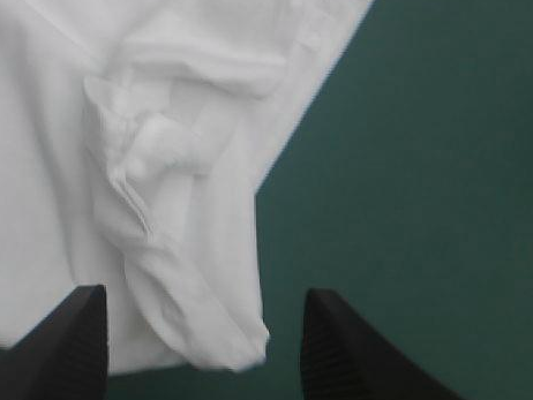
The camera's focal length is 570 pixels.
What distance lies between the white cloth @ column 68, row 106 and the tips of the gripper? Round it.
I'd put it at 0.21 meters.
